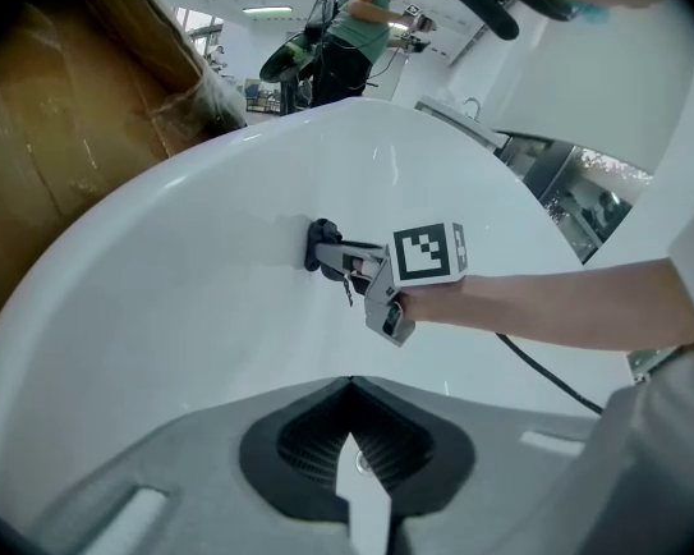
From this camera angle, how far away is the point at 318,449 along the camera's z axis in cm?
7.2

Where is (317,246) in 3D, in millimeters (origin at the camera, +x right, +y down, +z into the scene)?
(-44, -47, 285)

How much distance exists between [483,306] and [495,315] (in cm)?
1.6

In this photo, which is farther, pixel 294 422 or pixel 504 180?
pixel 504 180

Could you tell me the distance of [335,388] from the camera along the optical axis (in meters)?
0.09

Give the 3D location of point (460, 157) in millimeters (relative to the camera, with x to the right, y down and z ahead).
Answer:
(453, -487, 640)

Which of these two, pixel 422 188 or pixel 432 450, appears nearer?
pixel 432 450

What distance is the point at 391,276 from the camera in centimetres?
20.4

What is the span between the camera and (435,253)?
17.8 centimetres

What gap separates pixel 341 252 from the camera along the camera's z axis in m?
0.25

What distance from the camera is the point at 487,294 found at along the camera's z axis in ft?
0.54

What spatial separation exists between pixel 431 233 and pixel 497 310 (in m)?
0.10

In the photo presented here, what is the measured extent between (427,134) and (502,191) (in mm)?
367

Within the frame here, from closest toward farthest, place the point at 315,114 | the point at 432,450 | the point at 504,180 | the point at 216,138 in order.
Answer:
the point at 432,450 < the point at 216,138 < the point at 315,114 < the point at 504,180

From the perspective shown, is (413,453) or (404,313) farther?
(404,313)

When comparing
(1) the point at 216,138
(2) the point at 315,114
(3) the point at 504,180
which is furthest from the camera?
(3) the point at 504,180

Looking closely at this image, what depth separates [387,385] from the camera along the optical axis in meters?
0.09

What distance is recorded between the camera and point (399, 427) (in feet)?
0.20

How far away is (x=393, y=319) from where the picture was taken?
245 millimetres

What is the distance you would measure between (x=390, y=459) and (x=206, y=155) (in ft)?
0.57

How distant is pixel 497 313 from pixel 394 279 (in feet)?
0.37

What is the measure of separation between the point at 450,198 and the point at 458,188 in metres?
0.05

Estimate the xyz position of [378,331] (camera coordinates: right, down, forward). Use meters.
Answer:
(0.043, 0.073, 0.251)
